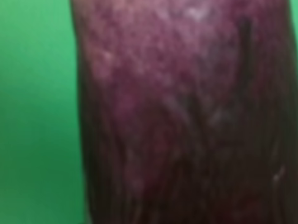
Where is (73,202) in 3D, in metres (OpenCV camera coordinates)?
(-0.047, 0.057, 0.317)

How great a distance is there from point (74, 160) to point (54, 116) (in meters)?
0.03

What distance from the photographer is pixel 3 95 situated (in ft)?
1.01

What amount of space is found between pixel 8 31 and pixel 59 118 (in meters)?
0.06

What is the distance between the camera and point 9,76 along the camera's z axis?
1.009 feet

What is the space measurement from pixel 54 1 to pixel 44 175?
10.6cm

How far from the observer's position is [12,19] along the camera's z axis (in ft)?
1.00

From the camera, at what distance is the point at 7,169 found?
31.5cm

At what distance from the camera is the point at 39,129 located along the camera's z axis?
312 millimetres

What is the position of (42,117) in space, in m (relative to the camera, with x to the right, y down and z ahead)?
(-0.065, 0.003, 0.311)

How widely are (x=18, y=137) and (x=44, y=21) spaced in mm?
72

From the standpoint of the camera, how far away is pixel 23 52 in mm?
306

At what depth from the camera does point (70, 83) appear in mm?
309

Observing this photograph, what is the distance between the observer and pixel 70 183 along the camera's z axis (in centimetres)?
31.6
